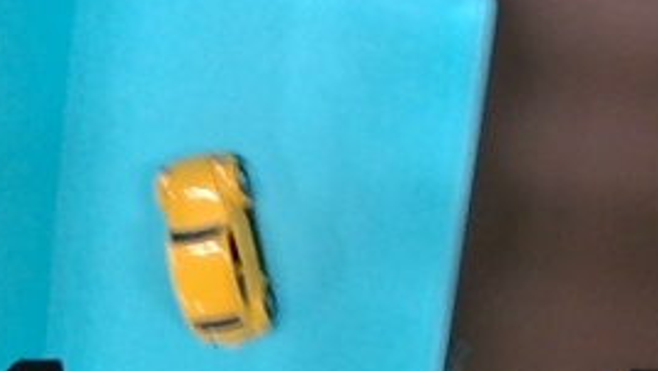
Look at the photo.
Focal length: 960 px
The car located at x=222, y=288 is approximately 5 centimetres in width.
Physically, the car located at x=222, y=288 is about 11 centimetres in length.
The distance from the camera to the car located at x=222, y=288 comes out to 50 centimetres.
